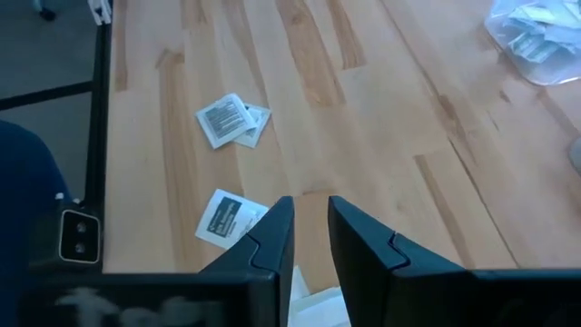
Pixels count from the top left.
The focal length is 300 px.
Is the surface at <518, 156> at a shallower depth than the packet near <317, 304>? no
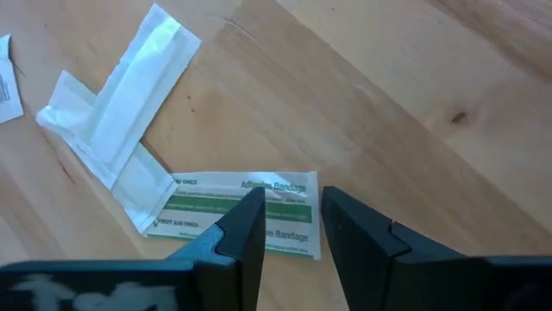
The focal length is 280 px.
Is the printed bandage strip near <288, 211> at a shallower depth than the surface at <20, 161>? yes
